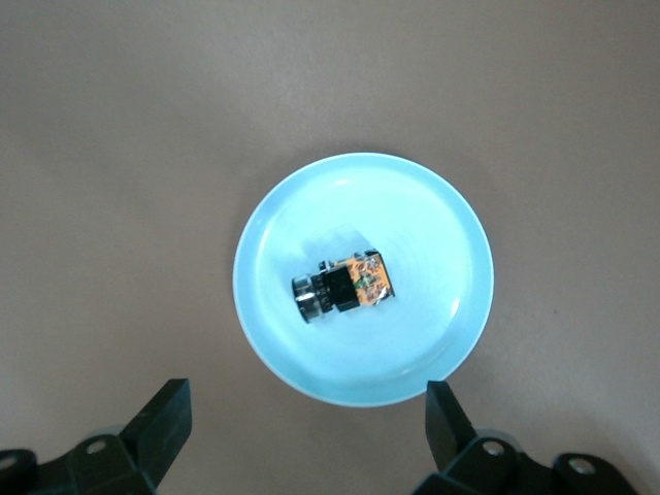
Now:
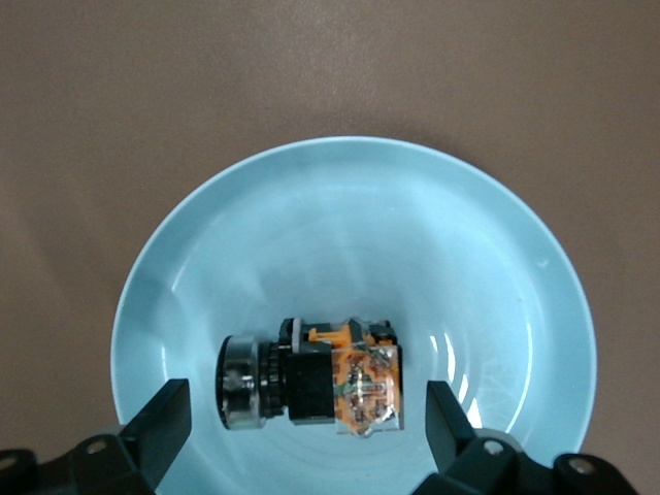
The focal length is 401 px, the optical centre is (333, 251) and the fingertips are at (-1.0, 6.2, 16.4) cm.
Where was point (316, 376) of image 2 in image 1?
[342, 279]
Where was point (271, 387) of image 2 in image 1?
[322, 294]
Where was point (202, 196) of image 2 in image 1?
[259, 212]
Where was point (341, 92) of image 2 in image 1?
[315, 137]
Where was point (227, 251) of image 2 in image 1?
[279, 237]
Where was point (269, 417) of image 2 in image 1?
[326, 311]
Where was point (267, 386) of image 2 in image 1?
[320, 294]
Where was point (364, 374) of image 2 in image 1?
[366, 273]
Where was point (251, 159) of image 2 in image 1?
[280, 185]
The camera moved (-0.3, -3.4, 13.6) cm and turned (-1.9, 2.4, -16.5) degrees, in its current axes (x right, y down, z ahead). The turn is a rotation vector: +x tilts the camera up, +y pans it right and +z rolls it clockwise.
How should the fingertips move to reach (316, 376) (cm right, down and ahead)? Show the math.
Match in image 1: (342, 279)
Lens distortion: small
Corrected for the turn = (342, 279) rotated by (1.9, -2.4, 16.5) degrees = (319, 265)
Parallax in y = 265 - 376 = -111 px
Pixels from centre = 265 - 251 = 14 px
Depth = (focal length * move down - pixels from centre * move ahead) / parallax = (401 * (-3.4) - 14 * 13.6) / (-111) = (-1363.4 - 190.4) / (-111) = -1553.8 / (-111) = 14.0 cm
Right of the camera = (x - centre x) * depth / focal length = (316 - 333) * 14.0 / 401 = -0.6 cm
Down from the camera = (y - centre y) * depth / focal length = (376 - 251) * 14.0 / 401 = 4.4 cm
From the fingertips = (right, down, depth) - fingertips = (-0.6, 4.4, 14.0) - (-1.0, 6.2, 16.4) = (0.4, -1.8, -2.4) cm
Between the fingers? no
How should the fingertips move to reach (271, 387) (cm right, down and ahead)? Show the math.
Match in image 1: (322, 294)
Lens distortion: small
Corrected for the turn = (322, 294) rotated by (1.9, -2.4, 16.5) degrees = (296, 274)
Parallax in y = 274 - 387 = -113 px
Pixels from centre = 274 - 251 = 23 px
Depth = (focal length * move down - pixels from centre * move ahead) / parallax = (401 * (-3.4) - 23 * 13.6) / (-113) = (-1363.4 - 312.8) / (-113) = -1676.2 / (-113) = 14.8 cm
Right of the camera = (x - centre x) * depth / focal length = (271 - 333) * 14.8 / 401 = -2.3 cm
Down from the camera = (y - centre y) * depth / focal length = (387 - 251) * 14.8 / 401 = 5.0 cm
From the fingertips = (right, down, depth) - fingertips = (-2.3, 5.0, 14.8) - (-1.0, 6.2, 16.4) = (-1.3, -1.2, -1.6) cm
Between the fingers? maybe
